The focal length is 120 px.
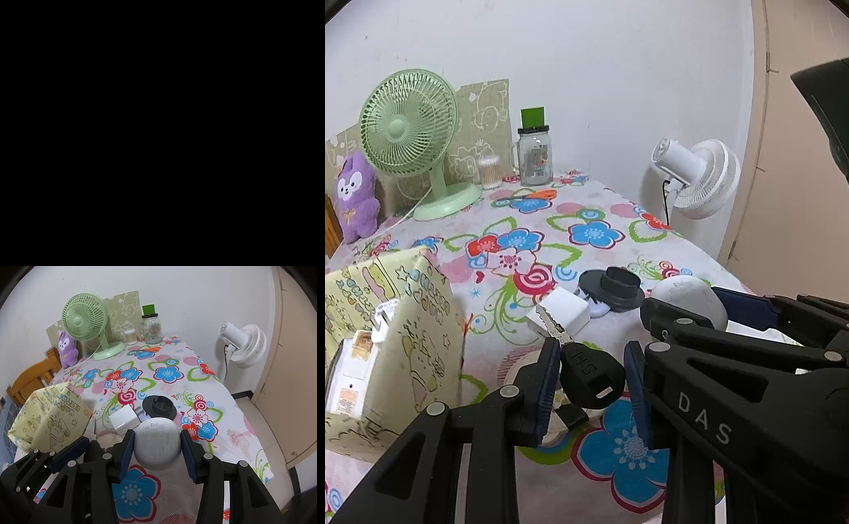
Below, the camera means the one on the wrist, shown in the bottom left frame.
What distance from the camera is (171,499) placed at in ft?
0.411

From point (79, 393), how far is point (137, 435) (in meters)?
0.313

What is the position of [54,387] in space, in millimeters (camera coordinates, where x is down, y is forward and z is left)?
(-32, 197, 229)

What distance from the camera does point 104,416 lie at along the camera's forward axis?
246 millimetres

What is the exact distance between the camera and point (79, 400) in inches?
8.45

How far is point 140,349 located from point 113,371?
0.577ft

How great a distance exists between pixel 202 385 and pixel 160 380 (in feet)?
0.342

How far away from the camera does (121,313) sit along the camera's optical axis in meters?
0.493

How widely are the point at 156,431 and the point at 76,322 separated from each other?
1.594ft

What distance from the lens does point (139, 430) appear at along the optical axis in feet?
0.373

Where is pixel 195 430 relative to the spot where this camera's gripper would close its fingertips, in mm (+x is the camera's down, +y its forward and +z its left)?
(13, 69, -63)

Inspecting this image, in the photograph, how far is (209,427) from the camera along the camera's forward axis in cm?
19.9

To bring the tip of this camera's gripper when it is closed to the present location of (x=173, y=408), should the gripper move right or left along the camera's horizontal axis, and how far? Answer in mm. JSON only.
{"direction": "right", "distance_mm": 26}

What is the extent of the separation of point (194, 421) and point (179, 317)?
23.60 inches

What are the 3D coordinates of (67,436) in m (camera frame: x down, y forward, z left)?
(0.063, 0.169, 0.163)

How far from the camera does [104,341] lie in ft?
1.594

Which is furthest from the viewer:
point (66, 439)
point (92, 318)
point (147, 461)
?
point (92, 318)

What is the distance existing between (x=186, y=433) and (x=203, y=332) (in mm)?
723

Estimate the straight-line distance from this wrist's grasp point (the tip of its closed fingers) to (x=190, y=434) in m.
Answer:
0.087

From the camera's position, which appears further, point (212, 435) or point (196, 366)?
point (196, 366)

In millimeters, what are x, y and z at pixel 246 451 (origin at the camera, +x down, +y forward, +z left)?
(83, 151, -149)

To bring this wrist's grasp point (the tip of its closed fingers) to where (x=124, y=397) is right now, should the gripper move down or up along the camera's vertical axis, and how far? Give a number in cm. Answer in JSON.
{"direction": "up", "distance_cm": 4.6}

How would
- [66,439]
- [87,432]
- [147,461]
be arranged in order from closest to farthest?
[147,461] → [66,439] → [87,432]

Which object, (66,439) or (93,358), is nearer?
(66,439)

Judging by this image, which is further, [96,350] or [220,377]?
[220,377]

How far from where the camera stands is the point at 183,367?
33.9cm

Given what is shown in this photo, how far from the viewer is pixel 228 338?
503 mm
